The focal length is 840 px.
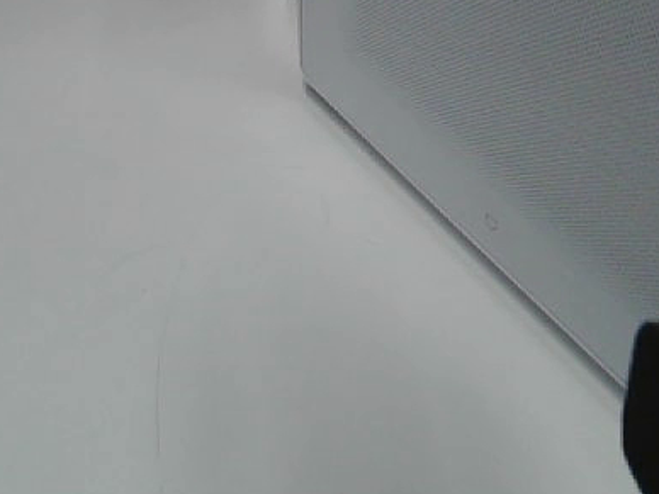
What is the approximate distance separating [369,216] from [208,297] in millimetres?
106

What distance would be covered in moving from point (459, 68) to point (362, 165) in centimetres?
12.1

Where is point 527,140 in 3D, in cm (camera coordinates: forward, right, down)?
(38.6, 9.0, -4.9)

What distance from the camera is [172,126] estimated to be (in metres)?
0.535

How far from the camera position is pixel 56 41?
592mm

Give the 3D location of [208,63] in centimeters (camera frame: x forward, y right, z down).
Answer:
(57.6, -8.4, -12.7)

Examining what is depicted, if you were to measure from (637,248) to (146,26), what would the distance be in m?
0.393

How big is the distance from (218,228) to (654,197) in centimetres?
24.0

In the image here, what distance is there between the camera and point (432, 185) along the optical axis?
479mm

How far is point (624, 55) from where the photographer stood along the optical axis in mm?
318

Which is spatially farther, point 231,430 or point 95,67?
point 95,67

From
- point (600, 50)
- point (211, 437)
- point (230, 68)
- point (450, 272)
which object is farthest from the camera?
point (230, 68)

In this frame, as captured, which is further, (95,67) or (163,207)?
(95,67)

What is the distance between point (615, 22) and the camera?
0.315 meters

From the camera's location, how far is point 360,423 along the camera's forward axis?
0.404 m

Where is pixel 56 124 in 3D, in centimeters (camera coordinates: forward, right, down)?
(53.7, -17.7, -7.9)

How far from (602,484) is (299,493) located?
136mm

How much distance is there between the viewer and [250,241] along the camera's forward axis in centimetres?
47.5

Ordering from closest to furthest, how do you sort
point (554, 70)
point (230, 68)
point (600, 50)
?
point (600, 50) → point (554, 70) → point (230, 68)

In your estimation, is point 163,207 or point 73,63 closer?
point 163,207

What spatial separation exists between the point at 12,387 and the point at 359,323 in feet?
0.582

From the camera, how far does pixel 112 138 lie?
1.734 feet

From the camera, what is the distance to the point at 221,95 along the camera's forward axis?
554mm
